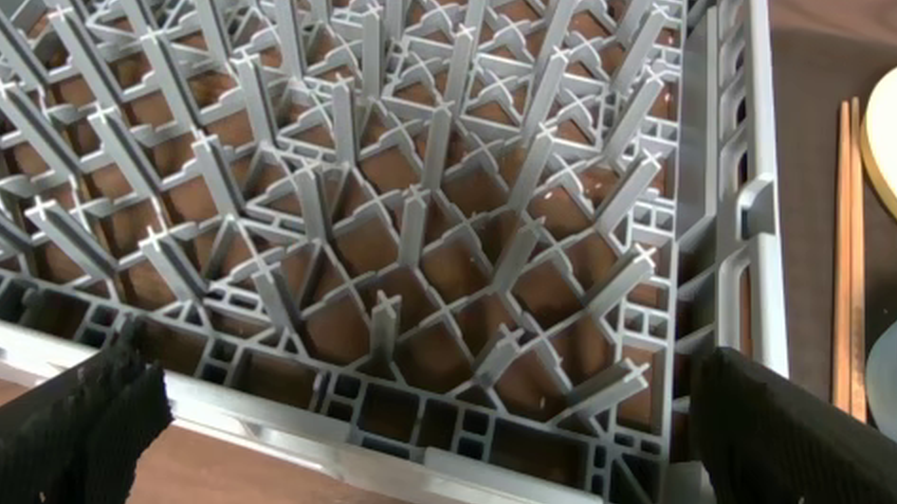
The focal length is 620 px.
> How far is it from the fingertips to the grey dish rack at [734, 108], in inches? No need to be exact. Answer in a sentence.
The Euclidean distance from the gripper fingertips to the grey dish rack at [734, 108] is 12 inches.
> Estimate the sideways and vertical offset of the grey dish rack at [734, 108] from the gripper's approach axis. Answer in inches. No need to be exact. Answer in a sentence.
Aligning the claw with the grey dish rack at [734, 108] in the tool frame takes 7 inches to the right and 2 inches down.
